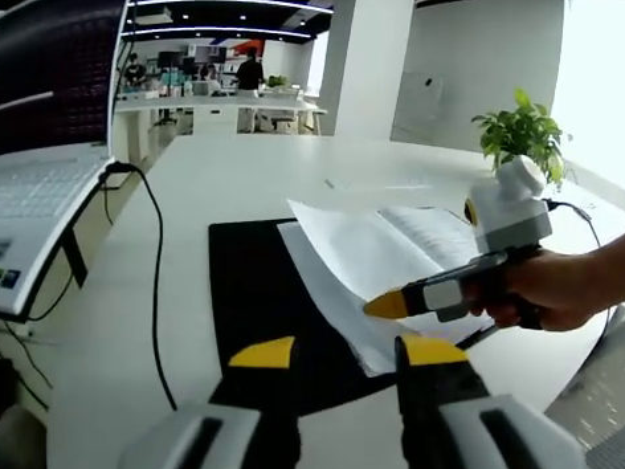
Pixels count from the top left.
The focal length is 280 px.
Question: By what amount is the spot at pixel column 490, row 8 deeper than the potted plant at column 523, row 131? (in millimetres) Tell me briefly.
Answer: 1173 mm behind.

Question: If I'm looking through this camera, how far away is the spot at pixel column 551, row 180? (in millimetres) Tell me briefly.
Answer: Maybe 766 mm.

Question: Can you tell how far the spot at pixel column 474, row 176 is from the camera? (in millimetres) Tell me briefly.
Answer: Somewhere near 893 mm.

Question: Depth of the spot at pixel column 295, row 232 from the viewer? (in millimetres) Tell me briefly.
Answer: It's about 436 mm away.

